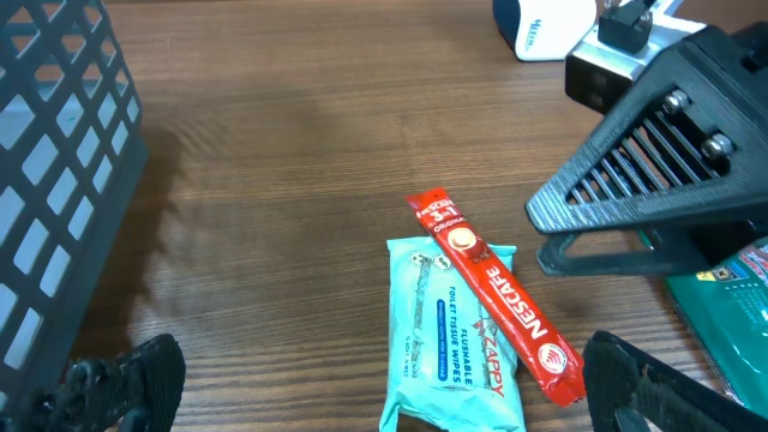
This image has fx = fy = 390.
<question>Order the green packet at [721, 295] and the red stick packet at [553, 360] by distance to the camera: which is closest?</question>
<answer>the red stick packet</answer>
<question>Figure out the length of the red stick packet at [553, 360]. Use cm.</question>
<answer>~15.1cm</answer>
